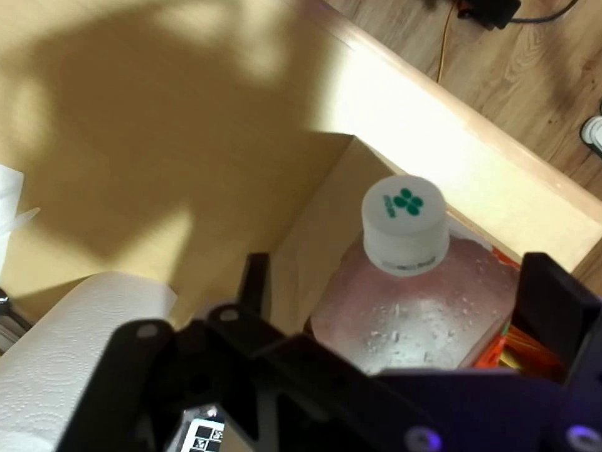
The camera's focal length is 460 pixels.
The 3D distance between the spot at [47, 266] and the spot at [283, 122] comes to 13.6 in.
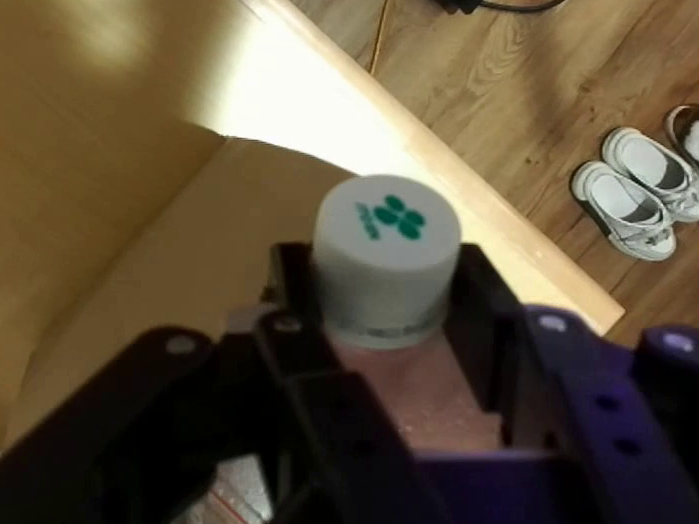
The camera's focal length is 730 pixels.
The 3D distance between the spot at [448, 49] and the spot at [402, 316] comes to 49.1 in.
